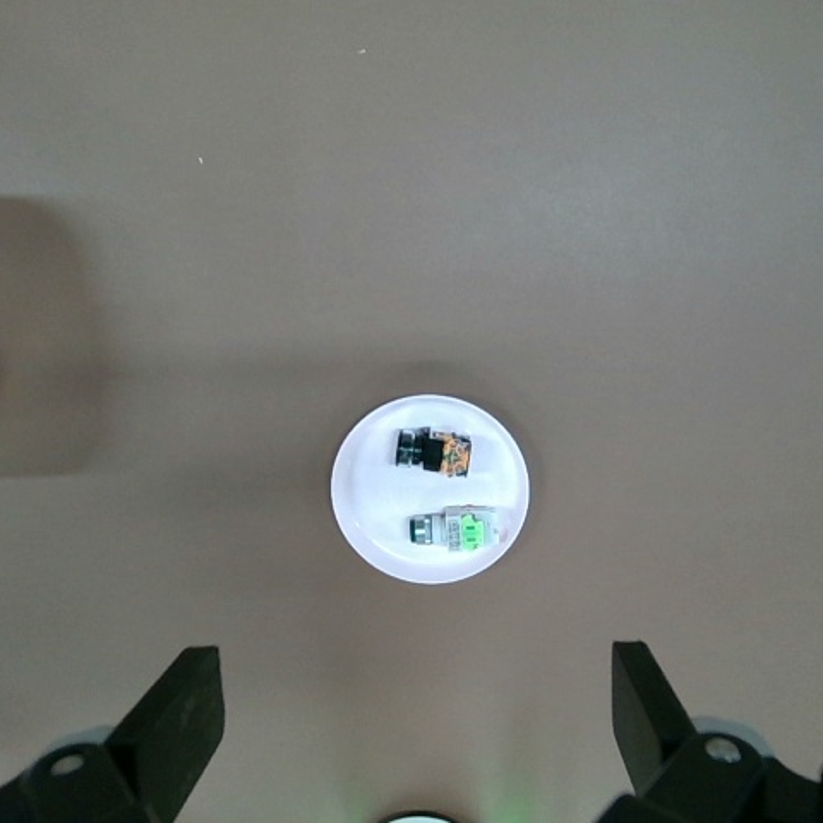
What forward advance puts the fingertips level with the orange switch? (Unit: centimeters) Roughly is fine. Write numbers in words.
forty-four centimetres
